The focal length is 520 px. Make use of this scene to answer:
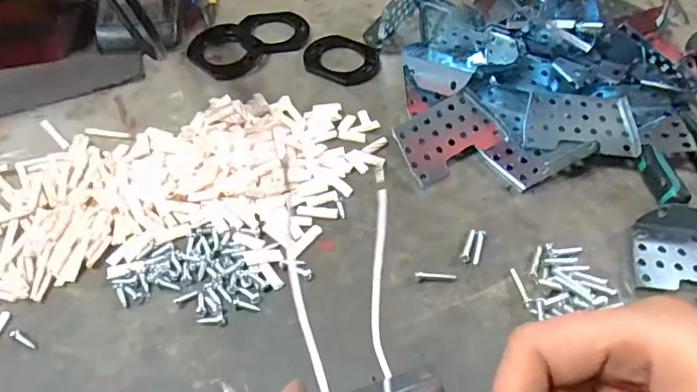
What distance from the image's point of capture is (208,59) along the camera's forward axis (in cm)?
40.3

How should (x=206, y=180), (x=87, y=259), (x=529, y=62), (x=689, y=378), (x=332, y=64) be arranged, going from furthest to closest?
(x=332, y=64) > (x=529, y=62) > (x=206, y=180) > (x=87, y=259) > (x=689, y=378)

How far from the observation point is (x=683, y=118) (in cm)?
34.7

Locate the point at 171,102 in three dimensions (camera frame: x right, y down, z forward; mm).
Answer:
(-128, -67, 375)

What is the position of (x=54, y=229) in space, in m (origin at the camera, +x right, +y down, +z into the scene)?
(-0.166, 0.019, 0.294)

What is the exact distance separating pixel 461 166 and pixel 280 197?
0.395 feet

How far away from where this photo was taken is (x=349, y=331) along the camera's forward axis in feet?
0.877

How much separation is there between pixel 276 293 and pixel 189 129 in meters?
0.139

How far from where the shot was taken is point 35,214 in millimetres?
302

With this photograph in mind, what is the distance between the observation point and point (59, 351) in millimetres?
260

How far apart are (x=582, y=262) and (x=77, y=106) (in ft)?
1.134

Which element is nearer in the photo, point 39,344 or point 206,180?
point 39,344

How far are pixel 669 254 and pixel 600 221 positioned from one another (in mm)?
40

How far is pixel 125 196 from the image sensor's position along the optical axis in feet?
1.020

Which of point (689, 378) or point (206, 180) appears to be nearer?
point (689, 378)

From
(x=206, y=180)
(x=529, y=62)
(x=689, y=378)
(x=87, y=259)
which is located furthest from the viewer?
(x=529, y=62)

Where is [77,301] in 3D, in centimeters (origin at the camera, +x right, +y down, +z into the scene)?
(-14.4, 5.6, 27.7)

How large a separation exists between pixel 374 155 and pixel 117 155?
167 millimetres

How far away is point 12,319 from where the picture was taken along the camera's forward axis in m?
0.268

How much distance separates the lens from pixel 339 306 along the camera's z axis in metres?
0.278

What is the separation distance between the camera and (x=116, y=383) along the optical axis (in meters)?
0.250

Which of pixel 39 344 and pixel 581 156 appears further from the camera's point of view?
pixel 581 156

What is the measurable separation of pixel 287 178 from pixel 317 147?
0.036 metres
